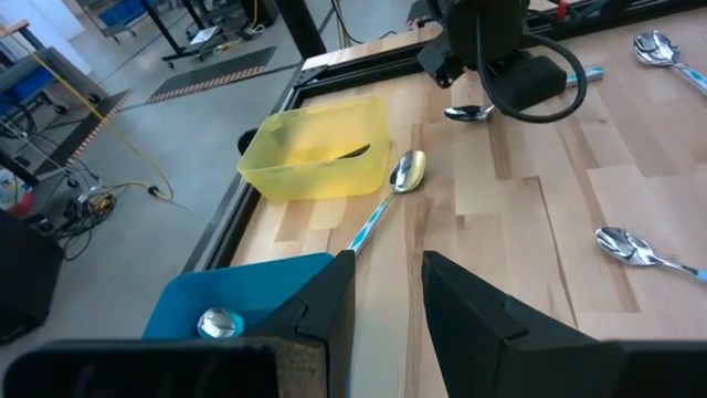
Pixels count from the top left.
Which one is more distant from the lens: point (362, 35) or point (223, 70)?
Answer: Point (223, 70) is deeper.
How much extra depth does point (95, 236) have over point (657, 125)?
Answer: Something like 189 cm.
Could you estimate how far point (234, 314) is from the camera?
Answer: Maybe 36 cm.
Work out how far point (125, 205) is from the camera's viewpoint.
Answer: About 239 cm.
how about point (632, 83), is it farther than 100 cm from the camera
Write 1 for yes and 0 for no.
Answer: 0
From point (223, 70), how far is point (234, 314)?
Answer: Straight line: 371 cm.
